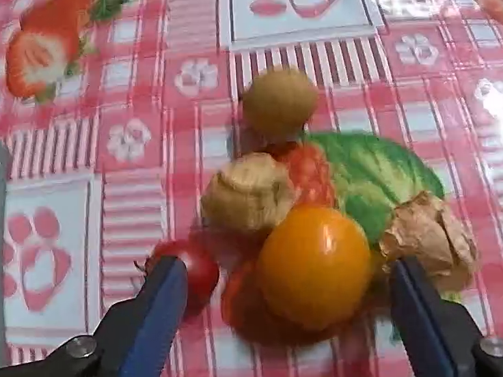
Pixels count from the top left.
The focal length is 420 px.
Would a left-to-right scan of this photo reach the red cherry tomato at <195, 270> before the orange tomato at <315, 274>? Yes
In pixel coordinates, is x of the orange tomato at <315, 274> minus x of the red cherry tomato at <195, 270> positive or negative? Positive
